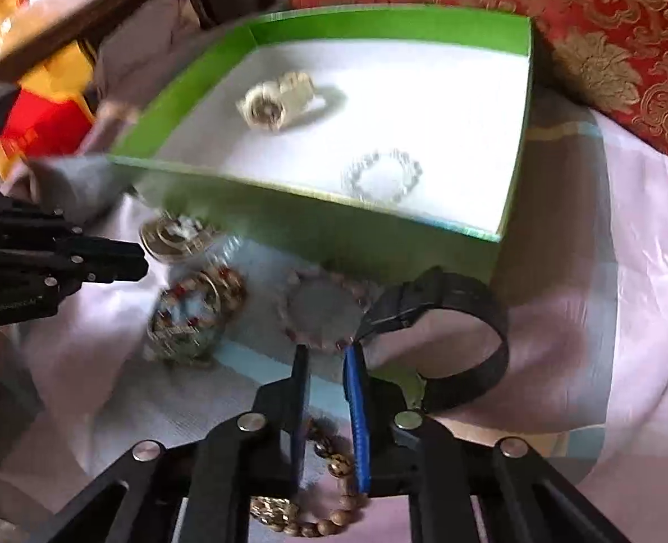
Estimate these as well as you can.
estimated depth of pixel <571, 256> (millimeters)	155
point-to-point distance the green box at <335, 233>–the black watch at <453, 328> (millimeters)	73
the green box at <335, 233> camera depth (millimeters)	154
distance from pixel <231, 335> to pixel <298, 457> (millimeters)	133
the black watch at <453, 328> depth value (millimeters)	160
